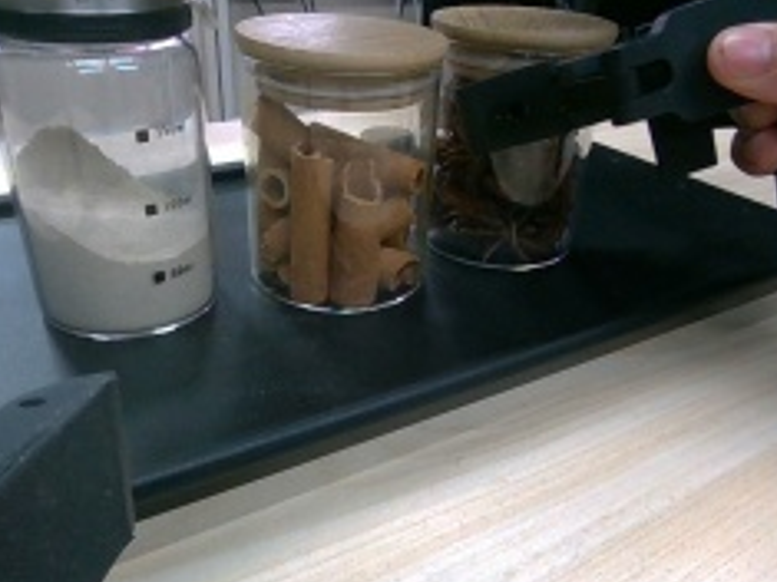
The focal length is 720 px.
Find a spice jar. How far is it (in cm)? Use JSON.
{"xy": [342, 71], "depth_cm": 22.5}
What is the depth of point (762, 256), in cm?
32.8
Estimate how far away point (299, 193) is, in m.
0.248
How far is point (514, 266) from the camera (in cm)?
31.0
